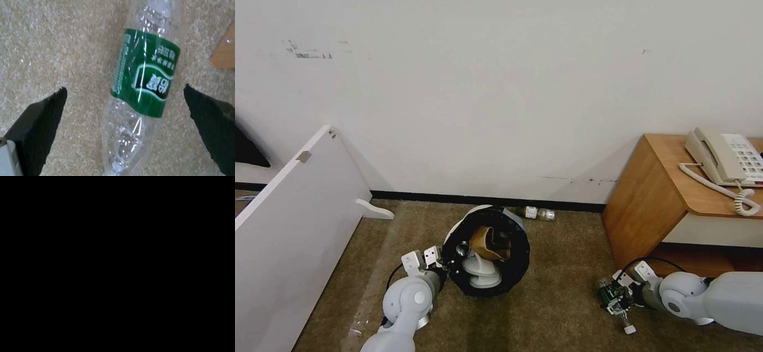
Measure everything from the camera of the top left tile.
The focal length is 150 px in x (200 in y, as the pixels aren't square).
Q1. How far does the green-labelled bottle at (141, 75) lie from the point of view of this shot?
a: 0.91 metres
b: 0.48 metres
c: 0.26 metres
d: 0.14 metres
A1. d: 0.14 metres

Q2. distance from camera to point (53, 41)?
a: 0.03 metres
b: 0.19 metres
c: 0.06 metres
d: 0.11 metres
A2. b: 0.19 metres

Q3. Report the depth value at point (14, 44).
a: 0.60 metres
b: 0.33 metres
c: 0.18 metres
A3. c: 0.18 metres

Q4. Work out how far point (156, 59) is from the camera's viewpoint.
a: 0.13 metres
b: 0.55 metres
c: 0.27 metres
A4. a: 0.13 metres

